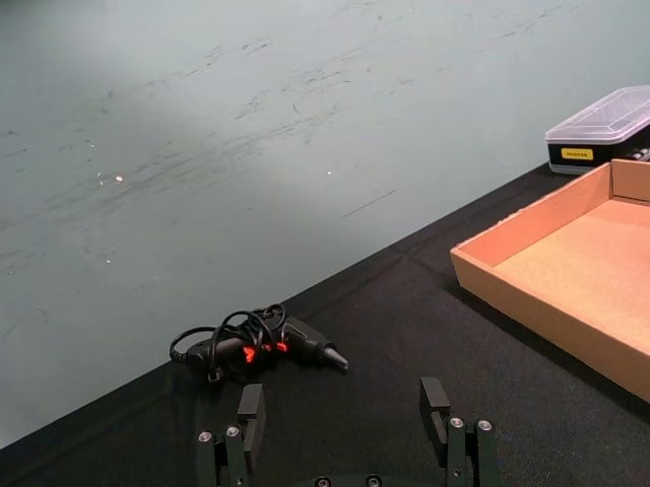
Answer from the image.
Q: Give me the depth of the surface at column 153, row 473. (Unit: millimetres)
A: Its depth is about 308 mm.
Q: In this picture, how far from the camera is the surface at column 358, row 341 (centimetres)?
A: It's roughly 35.6 cm from the lens.
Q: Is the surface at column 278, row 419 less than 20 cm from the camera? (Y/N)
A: N
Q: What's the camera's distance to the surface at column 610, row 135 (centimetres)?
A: About 42.0 cm from the camera.
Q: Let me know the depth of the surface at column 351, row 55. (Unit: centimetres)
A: Maybe 67.2 cm.
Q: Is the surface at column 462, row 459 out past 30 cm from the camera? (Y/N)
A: N
